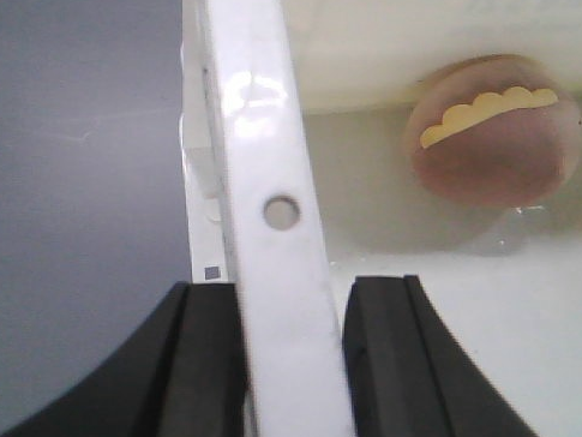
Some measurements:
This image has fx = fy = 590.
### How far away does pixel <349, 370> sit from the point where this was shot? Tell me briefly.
The z-distance from the camera to pixel <349, 370> is 9.1 centimeters.

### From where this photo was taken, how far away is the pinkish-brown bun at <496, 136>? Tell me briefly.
The pinkish-brown bun at <496, 136> sits 28.2 centimeters from the camera.

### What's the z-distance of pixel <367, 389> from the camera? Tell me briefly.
Relative to the camera, pixel <367, 389> sits at a depth of 8.0 centimeters.

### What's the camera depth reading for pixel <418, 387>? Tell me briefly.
In camera coordinates, pixel <418, 387> has a depth of 7.9 centimeters.

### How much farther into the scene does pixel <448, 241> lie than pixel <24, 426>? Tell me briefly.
Seen from the camera, pixel <448, 241> lies further off than pixel <24, 426> by about 26.7 centimeters.

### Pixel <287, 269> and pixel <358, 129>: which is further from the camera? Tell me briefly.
Measured from the camera, the farther of pixel <287, 269> and pixel <358, 129> is pixel <358, 129>.

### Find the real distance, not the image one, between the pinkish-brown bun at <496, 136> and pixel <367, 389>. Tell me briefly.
Measured point to point, the pinkish-brown bun at <496, 136> and pixel <367, 389> are 22.9 centimeters apart.

